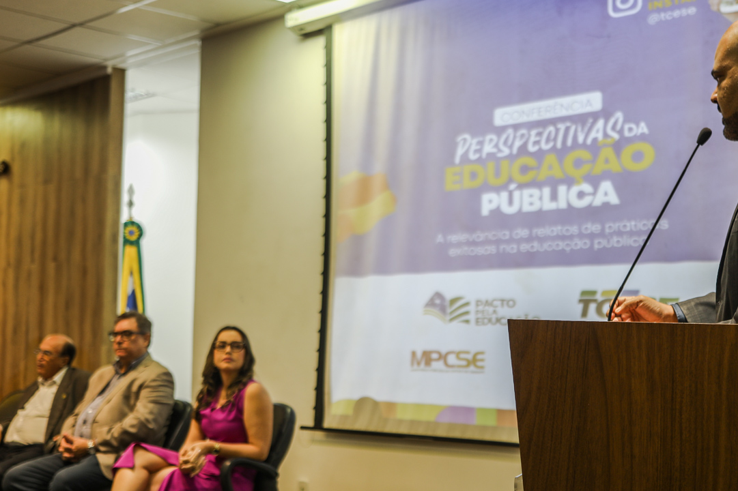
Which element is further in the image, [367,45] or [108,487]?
[367,45]

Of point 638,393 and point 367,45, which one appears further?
point 367,45

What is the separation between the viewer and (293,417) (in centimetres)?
402

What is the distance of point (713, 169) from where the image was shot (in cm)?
360

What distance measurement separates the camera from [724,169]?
11.7 feet

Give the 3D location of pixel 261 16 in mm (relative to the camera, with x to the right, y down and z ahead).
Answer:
(-640, -1366, 5485)

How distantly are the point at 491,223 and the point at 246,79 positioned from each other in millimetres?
2089

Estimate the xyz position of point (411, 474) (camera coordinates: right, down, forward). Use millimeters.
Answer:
(210, 1140, 4453)

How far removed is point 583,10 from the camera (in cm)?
409

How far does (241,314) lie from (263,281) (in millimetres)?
266

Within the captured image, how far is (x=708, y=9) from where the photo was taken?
368cm

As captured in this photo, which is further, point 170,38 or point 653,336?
point 170,38

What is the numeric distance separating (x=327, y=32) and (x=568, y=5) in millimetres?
1505

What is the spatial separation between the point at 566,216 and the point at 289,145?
1.90 meters

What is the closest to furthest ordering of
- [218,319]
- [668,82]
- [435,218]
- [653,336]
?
[653,336] → [668,82] → [435,218] → [218,319]

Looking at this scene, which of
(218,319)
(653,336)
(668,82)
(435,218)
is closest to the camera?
(653,336)

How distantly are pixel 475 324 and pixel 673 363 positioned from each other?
2965 millimetres

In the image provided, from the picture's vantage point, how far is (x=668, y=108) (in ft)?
12.3

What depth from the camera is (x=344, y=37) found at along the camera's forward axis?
5.03m

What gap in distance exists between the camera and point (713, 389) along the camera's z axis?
129cm

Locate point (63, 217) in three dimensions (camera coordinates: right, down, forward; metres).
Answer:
(-2.26, -0.21, 6.83)

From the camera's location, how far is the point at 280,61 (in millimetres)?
5431

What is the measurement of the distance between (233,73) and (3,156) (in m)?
2.79
